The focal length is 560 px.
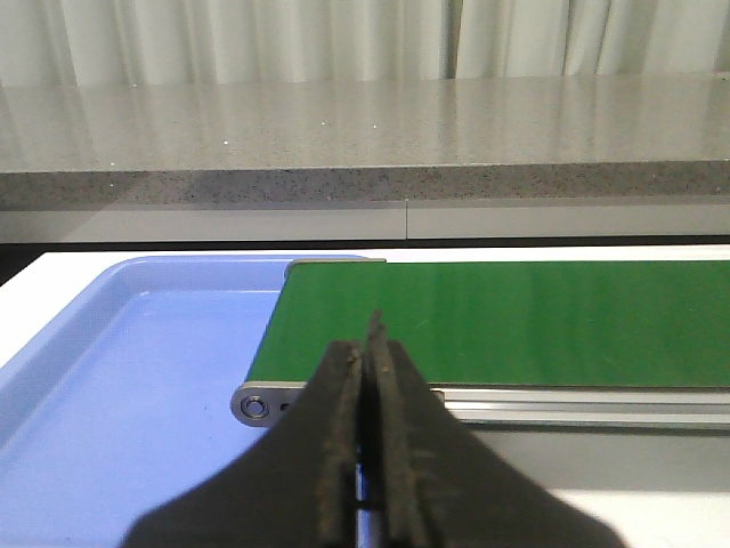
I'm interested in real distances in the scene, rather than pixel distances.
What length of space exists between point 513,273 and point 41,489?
333 millimetres

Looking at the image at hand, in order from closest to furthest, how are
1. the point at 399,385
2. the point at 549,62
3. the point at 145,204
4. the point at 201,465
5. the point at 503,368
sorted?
the point at 399,385 < the point at 503,368 < the point at 201,465 < the point at 145,204 < the point at 549,62

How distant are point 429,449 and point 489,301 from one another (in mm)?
311

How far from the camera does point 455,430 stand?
0.081 m

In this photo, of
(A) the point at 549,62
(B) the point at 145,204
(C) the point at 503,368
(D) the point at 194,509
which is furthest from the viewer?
(A) the point at 549,62

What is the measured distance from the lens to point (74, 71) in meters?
1.149

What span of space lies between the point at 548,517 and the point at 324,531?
25 mm

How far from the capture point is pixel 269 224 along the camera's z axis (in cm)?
63.0

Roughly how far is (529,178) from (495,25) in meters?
0.654

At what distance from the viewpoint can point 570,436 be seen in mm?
351

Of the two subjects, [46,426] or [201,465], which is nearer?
[201,465]

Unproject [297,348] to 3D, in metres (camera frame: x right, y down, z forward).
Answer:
(-0.041, 0.060, 0.337)

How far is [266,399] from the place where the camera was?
304mm

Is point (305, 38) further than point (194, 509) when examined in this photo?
Yes

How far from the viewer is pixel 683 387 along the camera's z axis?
0.959 ft

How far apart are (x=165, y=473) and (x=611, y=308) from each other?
295mm

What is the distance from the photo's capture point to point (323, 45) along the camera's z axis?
44.98 inches

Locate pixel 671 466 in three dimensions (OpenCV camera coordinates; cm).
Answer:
(17.9, 12.7, 33.1)

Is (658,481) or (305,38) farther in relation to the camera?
(305,38)

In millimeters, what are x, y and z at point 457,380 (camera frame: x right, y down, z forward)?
(50, 71, 303)

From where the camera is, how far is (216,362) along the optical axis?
43.4 cm

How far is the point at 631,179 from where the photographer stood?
575 mm

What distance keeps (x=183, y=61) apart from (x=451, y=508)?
1.222 meters
